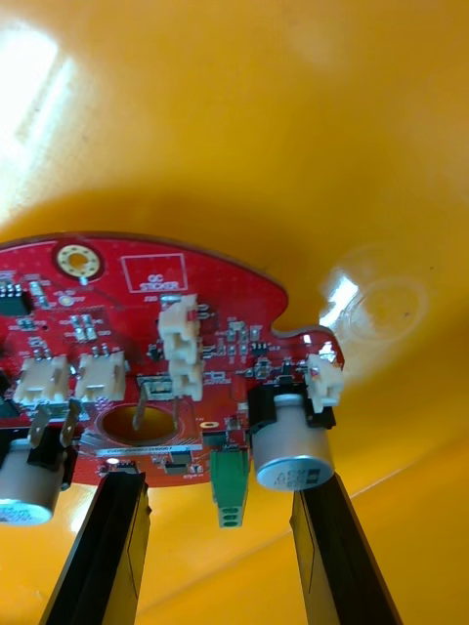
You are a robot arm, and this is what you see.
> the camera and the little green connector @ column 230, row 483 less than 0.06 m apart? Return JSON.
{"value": false}
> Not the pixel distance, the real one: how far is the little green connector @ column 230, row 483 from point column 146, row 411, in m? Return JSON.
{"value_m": 0.029}
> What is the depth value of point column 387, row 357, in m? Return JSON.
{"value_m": 0.094}
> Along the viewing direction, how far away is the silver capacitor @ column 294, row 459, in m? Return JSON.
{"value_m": 0.072}
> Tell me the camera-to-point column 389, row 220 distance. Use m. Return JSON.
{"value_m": 0.073}
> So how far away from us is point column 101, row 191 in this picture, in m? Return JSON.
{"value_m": 0.068}
